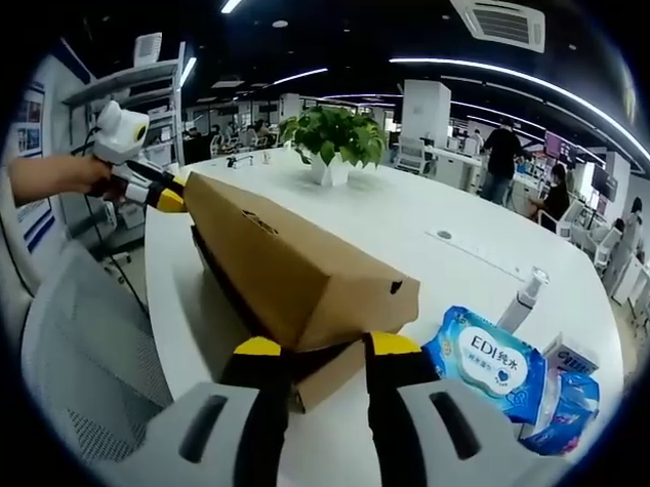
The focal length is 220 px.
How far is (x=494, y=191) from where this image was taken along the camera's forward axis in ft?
6.58

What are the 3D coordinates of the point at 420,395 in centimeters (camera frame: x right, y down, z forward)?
(3.1, 5.0, 5.3)

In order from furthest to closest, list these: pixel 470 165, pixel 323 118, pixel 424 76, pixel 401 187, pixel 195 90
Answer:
pixel 195 90, pixel 424 76, pixel 470 165, pixel 401 187, pixel 323 118

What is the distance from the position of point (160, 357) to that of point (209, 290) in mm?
137

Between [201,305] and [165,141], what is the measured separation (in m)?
2.27

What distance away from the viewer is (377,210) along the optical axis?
0.58 metres

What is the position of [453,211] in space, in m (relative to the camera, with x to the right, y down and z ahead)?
(0.426, -0.104, 0.620)

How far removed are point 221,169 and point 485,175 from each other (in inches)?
111.00

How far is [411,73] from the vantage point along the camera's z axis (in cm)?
381.5

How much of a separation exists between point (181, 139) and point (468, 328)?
7.743 ft

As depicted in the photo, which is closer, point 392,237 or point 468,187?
point 392,237

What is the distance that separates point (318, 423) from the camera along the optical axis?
5.96 inches

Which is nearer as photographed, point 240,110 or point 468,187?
point 468,187

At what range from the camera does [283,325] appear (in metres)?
0.09

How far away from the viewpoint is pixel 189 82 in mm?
3782

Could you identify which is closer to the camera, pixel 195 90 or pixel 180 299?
pixel 180 299

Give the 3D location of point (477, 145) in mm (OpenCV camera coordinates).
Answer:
(3738, -2400, 3915)

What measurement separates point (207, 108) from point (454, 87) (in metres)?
7.25

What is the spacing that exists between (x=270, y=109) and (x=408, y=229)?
725.8 cm

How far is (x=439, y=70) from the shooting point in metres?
3.24

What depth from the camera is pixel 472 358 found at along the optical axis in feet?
0.54

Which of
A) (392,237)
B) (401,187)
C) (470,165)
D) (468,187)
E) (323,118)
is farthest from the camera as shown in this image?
(468,187)

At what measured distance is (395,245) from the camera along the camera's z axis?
0.43 meters
